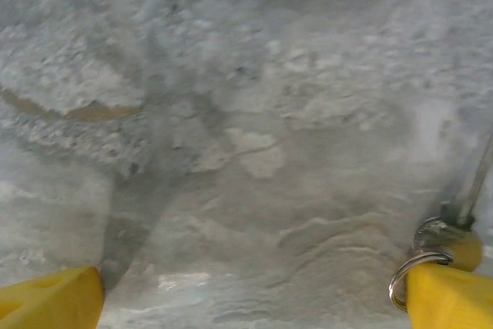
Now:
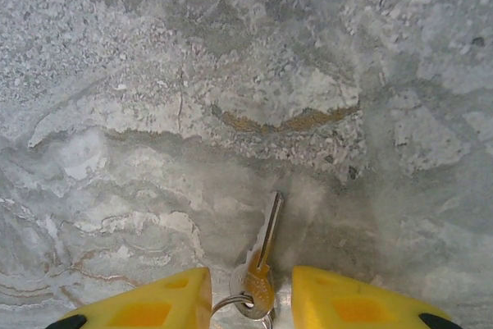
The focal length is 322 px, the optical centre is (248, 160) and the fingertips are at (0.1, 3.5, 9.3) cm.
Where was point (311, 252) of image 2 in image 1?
[91, 241]
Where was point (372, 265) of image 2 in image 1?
[146, 255]
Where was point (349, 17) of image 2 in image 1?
[141, 23]
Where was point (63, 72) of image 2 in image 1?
out of view
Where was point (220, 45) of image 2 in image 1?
[4, 15]
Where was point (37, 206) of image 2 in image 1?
out of view
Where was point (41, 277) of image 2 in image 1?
out of view
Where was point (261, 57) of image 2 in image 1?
[51, 39]
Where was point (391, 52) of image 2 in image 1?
[175, 64]
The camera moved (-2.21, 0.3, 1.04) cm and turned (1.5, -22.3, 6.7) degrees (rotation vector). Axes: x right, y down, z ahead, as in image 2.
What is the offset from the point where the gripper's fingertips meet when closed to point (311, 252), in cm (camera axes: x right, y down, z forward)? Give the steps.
Match in image 1: (91, 241)
Lens distortion: small
Without the rotation = (91, 241) rotated by (-1.5, 22.3, -6.7) degrees = (236, 251)
Parallax in x = 236 − 311 = -75 px
Pixels from centre = 236 − 248 = -12 px
Depth = (focal length × move right − pixels from centre × move ahead) / parallax = (322 × (-2.21) − (-12) × 1.04) / (-75) = (-711.62 − (-12.48)) / (-75) = -699.14 / (-75) = 9.3 cm
Right of the camera = (x − centre x) × depth / focal length = (311 − 248) × 9.3 / 322 = 1.8 cm
Down from the camera = (y − centre y) × depth / focal length = (252 − 160) × 9.3 / 322 = 2.7 cm
From the fingertips = (right, down, depth) − fingertips = (1.8, 2.7, 9.3) − (0.1, 3.5, 9.3) = (1.7, -0.8, 0.0) cm
Between the fingers? yes
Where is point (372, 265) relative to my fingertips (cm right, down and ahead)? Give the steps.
Match in image 1: (146, 255)
Lens distortion: small
Without the rotation = (146, 255) rotated by (-1.5, 22.3, -6.7) degrees = (286, 264)
Parallax in x = 286 − 372 = -86 px
Pixels from centre = 286 − 248 = 38 px
Depth = (focal length × move right − pixels from centre × move ahead) / parallax = (322 × (-2.21) − 38 × 1.04) / (-86) = (-711.62 − 39.52) / (-86) = -751.14 / (-86) = 8.7 cm
Right of the camera = (x − centre x) × depth / focal length = (372 − 248) × 8.7 / 322 = 3.4 cm
Down from the camera = (y − centre y) × depth / focal length = (265 − 160) × 8.7 / 322 = 2.8 cm
From the fingertips = (right, down, depth) − fingertips = (3.4, 2.8, 8.7) − (0.1, 3.5, 9.3) = (3.3, -0.7, -0.6) cm
Between the fingers? maybe
